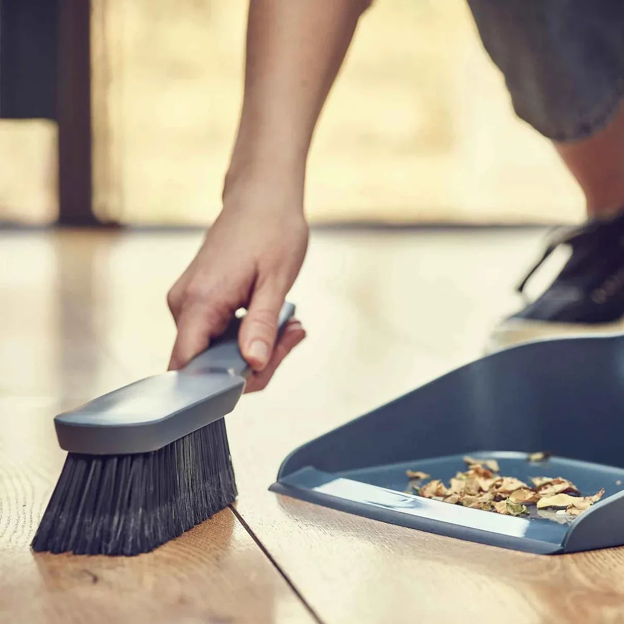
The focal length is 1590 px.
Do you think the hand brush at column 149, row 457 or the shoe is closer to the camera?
The hand brush.

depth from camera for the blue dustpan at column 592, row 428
About 89.3 cm.

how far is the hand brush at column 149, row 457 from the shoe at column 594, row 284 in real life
About 62.9 cm.

